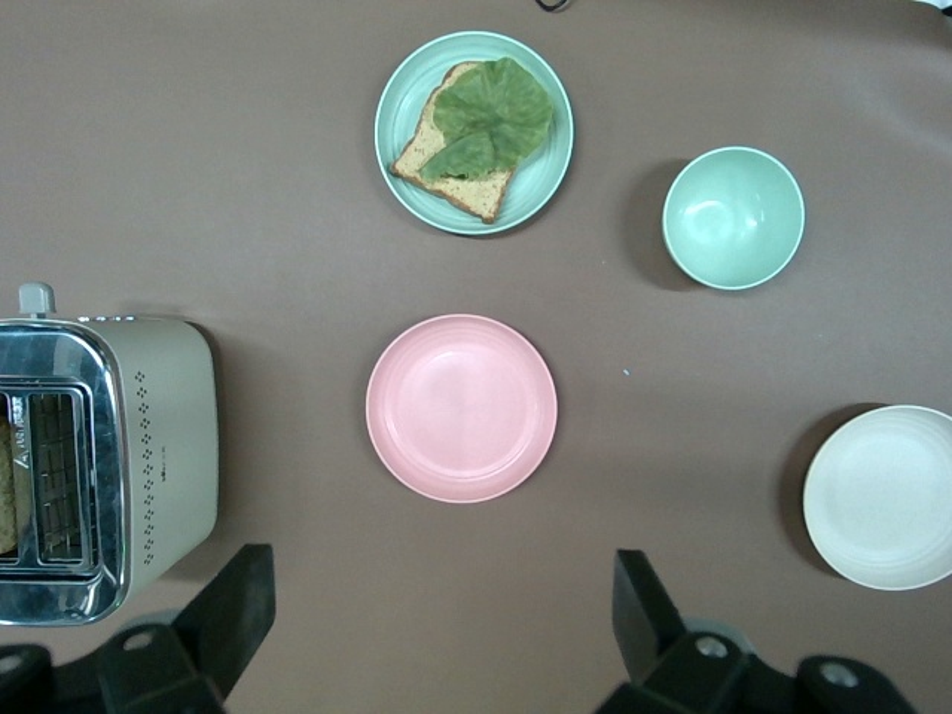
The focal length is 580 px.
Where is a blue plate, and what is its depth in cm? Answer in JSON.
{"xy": [540, 174], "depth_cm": 58.9}
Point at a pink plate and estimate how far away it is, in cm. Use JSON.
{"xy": [461, 393], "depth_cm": 62.0}
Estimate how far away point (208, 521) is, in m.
0.601
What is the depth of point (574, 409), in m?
0.621
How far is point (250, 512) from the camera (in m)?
0.637
